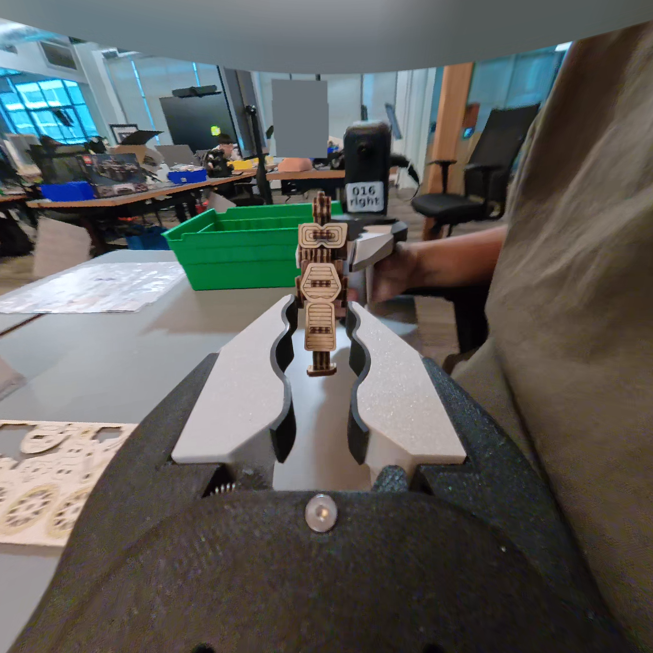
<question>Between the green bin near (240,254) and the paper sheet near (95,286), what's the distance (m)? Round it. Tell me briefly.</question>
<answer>Around 0.32 m.</answer>
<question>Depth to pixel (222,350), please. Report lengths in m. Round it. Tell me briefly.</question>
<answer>Roughly 0.10 m from the viewpoint.</answer>
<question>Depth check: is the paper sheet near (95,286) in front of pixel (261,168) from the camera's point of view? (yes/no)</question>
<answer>yes</answer>
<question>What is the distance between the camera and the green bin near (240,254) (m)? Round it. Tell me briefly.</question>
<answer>The depth is 0.44 m.</answer>
